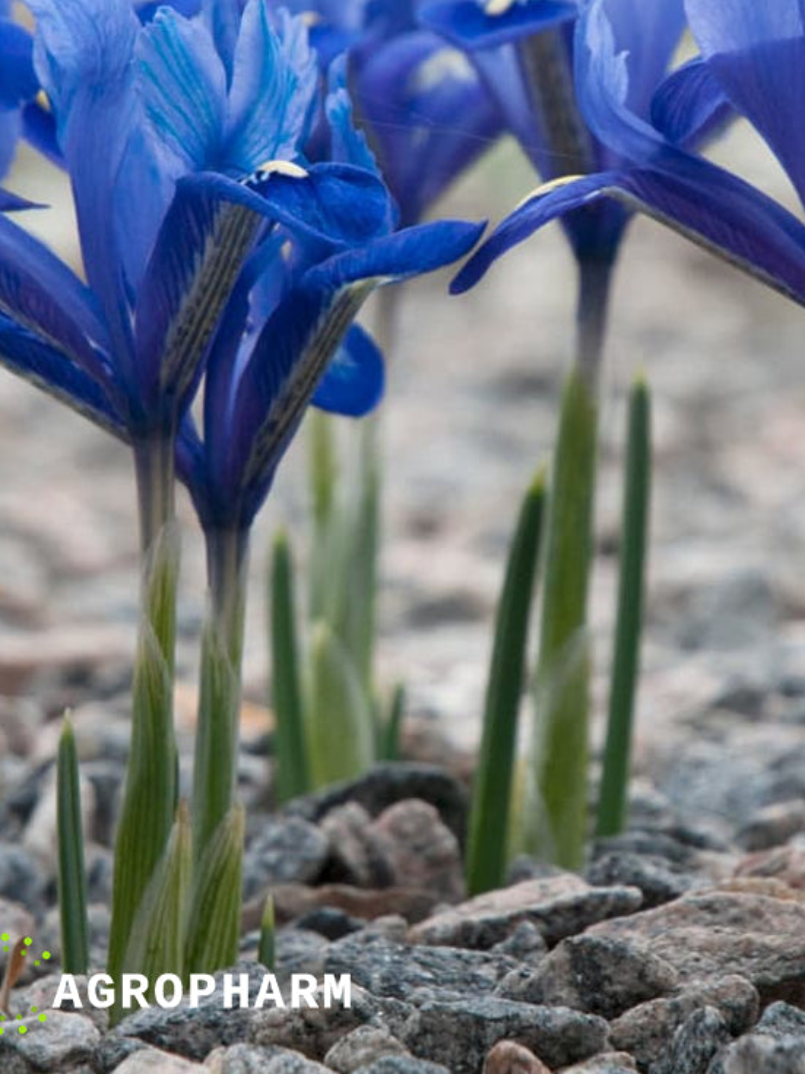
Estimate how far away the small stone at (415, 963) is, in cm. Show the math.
Opposite edges: (325, 956), (497, 985)
Physical size ≈ 1.9 cm
Apparent size = sqrt((497 - 325)^2 + (985 - 956)^2) = 174 px
Focal length ≈ 9090 px
Depth = focal length * physical size / apparent size = 9090 * 1.9 / 174 = 99.3 cm
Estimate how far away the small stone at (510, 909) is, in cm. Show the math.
Opposite edges: (409, 938), (641, 894)
Physical size ≈ 2.6 cm
Apparent size = sqrt((641 - 409)^2 + (938 - 894)^2) = 236 px
Depth = focal length * physical size / apparent size = 9090 * 2.6 / 236 = 100.1 cm
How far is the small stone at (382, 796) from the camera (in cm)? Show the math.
Opposite edges: (287, 805), (467, 831)
Physical size ≈ 2.1 cm
Apparent size = sqrt((467 - 287)^2 + (831 - 805)^2) = 182 px
Depth = focal length * physical size / apparent size = 9090 * 2.1 / 182 = 104.9 cm
